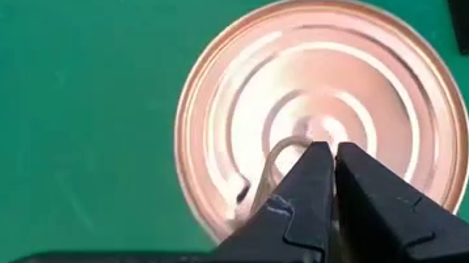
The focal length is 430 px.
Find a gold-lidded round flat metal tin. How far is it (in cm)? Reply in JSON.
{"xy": [322, 114], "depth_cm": 13.3}
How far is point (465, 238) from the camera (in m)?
0.062
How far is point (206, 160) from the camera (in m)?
0.130
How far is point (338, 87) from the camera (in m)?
0.135
